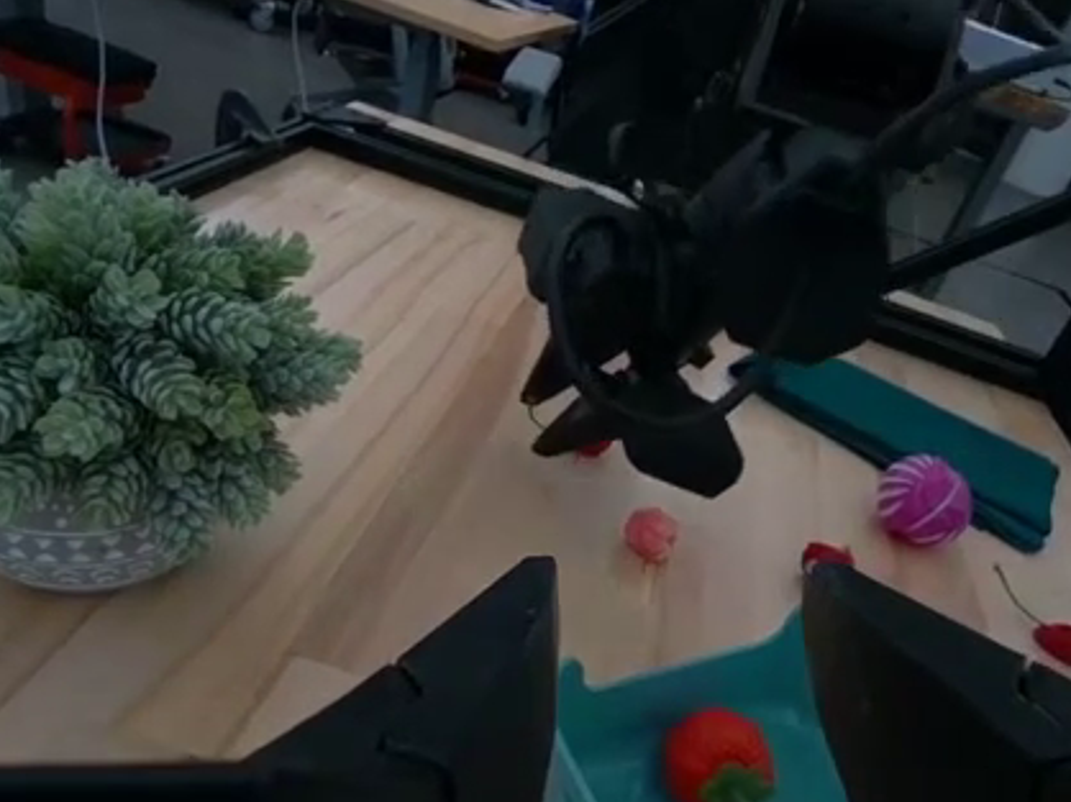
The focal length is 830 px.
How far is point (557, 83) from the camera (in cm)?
207.9
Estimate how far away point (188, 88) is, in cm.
313.2
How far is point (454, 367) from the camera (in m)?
0.512
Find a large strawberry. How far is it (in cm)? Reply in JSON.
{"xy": [716, 754], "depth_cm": 29.1}
